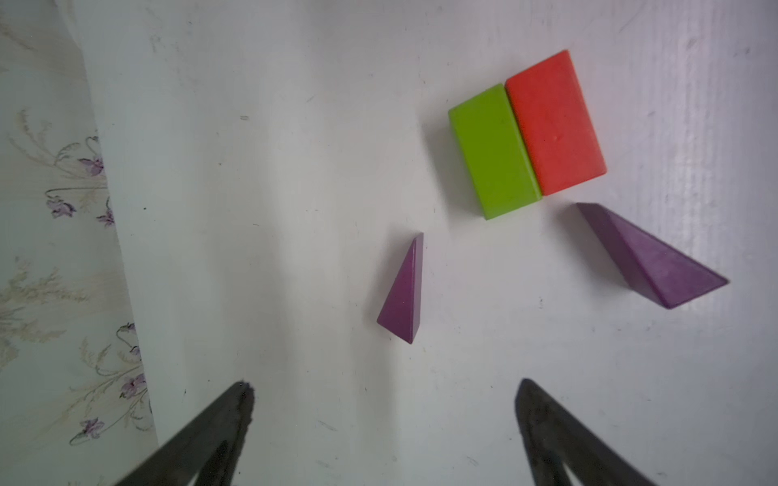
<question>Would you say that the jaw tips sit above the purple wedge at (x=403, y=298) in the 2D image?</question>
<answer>no</answer>
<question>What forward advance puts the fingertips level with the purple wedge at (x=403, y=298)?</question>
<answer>7.4 cm</answer>
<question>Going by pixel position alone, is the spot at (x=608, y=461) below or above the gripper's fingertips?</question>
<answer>below</answer>
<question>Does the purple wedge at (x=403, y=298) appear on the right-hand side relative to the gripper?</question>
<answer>yes</answer>
